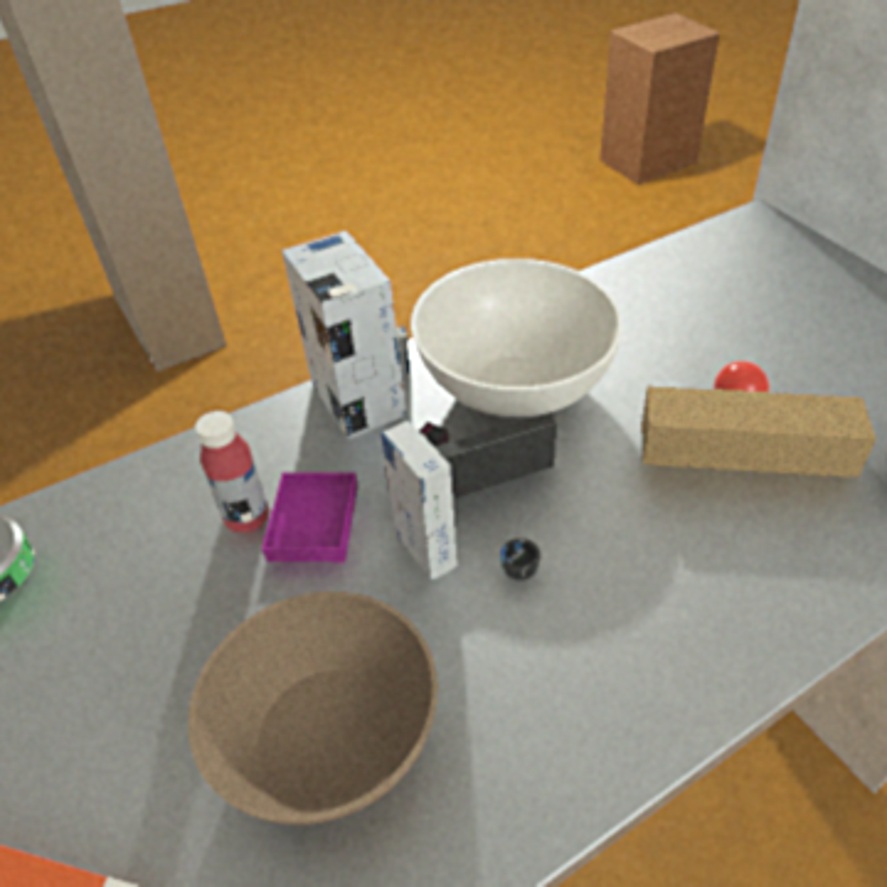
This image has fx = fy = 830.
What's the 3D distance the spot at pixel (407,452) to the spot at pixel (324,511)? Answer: 7 in
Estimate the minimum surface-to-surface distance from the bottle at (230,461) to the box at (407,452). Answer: 5 in
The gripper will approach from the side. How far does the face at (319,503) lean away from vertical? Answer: 90°
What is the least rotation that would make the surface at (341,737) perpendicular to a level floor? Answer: 90°
